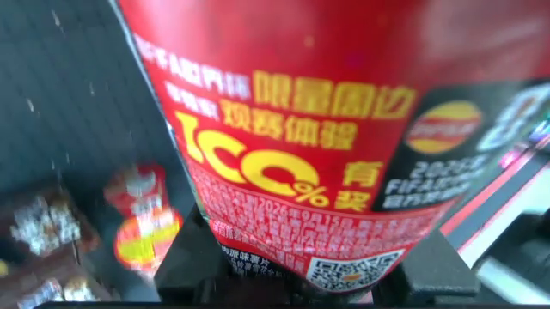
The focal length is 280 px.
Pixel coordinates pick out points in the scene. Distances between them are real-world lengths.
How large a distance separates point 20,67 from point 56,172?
6.11 inches

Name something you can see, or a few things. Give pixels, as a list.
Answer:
- red can [292, 128]

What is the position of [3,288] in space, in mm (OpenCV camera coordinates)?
(-326, 157, 330)

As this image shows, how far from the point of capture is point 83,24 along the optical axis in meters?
0.34

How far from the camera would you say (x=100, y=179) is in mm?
453

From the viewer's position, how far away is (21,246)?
40.2 cm

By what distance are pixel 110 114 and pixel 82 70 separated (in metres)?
0.07

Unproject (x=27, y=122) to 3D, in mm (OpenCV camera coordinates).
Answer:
(-321, -46, 356)

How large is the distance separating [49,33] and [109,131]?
14.5 centimetres

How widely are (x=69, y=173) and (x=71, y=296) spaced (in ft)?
0.57

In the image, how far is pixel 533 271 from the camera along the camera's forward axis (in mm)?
537

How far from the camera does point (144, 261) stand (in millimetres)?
351

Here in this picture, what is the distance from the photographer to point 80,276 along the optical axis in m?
0.36

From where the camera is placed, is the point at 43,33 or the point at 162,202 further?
the point at 162,202

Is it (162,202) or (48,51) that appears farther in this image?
(162,202)

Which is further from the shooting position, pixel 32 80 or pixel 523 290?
pixel 523 290

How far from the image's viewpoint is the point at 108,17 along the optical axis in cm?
34.4

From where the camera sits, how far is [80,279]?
0.36m
